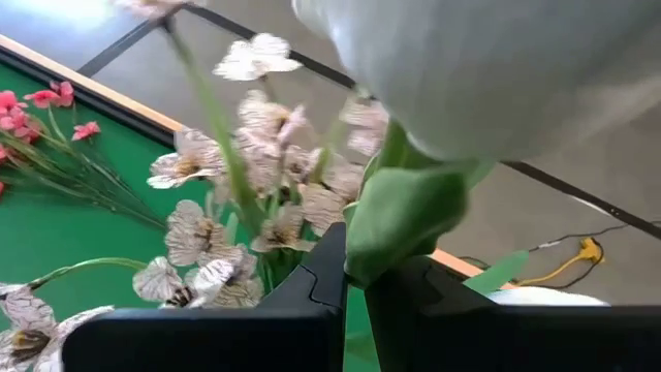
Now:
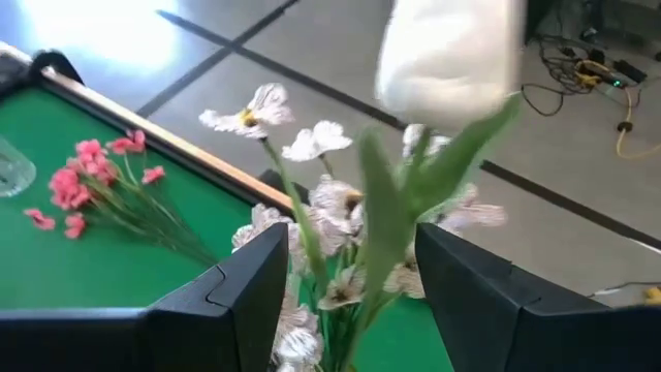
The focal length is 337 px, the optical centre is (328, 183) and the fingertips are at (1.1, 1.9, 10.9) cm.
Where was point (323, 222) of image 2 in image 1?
[253, 149]
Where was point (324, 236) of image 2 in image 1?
[253, 163]
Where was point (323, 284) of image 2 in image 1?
[255, 222]
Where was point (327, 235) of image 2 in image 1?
[256, 161]
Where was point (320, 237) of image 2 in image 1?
[248, 164]
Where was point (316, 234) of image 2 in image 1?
[243, 160]
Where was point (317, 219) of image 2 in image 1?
[246, 145]
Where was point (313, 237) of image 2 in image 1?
[238, 163]
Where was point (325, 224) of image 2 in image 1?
[255, 152]
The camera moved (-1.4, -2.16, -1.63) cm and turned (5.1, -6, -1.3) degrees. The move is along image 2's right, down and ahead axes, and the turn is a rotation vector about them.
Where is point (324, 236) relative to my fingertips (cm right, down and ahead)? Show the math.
Match in image 1: (253, 163)
Lens distortion: small
Corrected for the turn = (253, 163) rotated by (-5.1, 6, 1.3) degrees = (290, 192)
Shift in y = 192 - 236 = -44 px
Pixels from centre = 192 - 183 = 9 px
Depth = (focal length * move down - pixels from centre * move ahead) / shift = (337 * (-2.16) - 9 * (-1.63)) / (-44) = (-727.92 - (-14.67)) / (-44) = -713.25 / (-44) = 16.2 cm
Right of the camera = (x - centre x) * depth / focal length = (324 - 328) * 16.2 / 337 = -0.2 cm
Down from the camera = (y - centre y) * depth / focal length = (236 - 183) * 16.2 / 337 = 2.5 cm
From the fingertips = (right, down, depth) - fingertips = (-0.2, 2.5, 16.2) - (1.1, 1.9, 10.9) = (-1.3, 0.6, 5.3) cm
Between the fingers? no
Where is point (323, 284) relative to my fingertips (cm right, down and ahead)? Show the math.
Match in image 1: (255, 222)
Lens distortion: small
Corrected for the turn = (255, 222) rotated by (-5.1, 6, 1.3) degrees = (289, 251)
Shift in x = 289 - 323 = -34 px
Pixels from centre = 289 - 328 = -39 px
Depth = (focal length * move right - pixels from centre * move ahead) / shift = (337 * (-1.4) - (-39) * (-1.63)) / (-34) = (-471.8 - 63.57) / (-34) = -535.37 / (-34) = 15.7 cm
Right of the camera = (x - centre x) * depth / focal length = (323 - 328) * 15.7 / 337 = -0.2 cm
Down from the camera = (y - centre y) * depth / focal length = (284 - 183) * 15.7 / 337 = 4.7 cm
From the fingertips = (right, down, depth) - fingertips = (-0.2, 4.7, 15.7) - (1.1, 1.9, 10.9) = (-1.3, 2.8, 4.8) cm
Between the fingers? no
